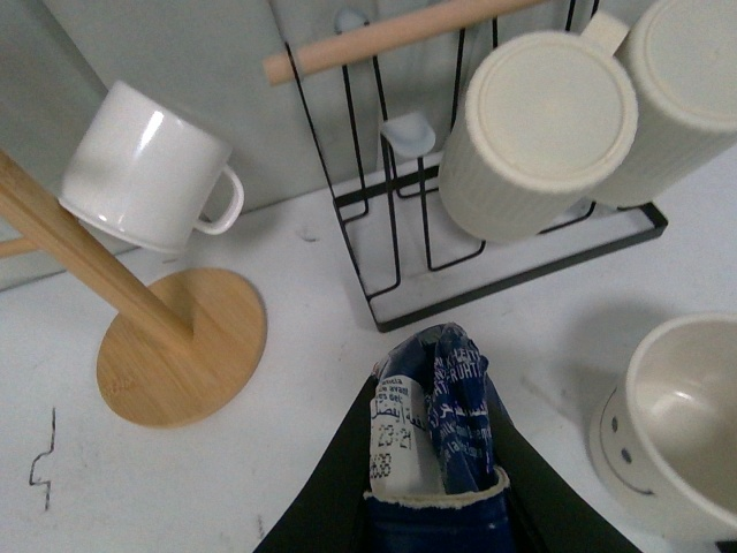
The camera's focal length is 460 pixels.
Is point 369,153 less than 30 inches from the camera? Write 1 for yes and 0 for no.
1

Could you work out the distance between the small white mug located at 144,167 and point 547,502, in inches? Roughly is fine. Answer in a sentence.
The distance is about 9 inches.

Of point 31,308 and the small white mug located at 144,167, which lies nearer to the camera? Tell me briefly.
The small white mug located at 144,167, I think.

How far does the camera sit from point 225,500, in inches? Roughly is fine. Tell me briefly.
About 11 inches from the camera.

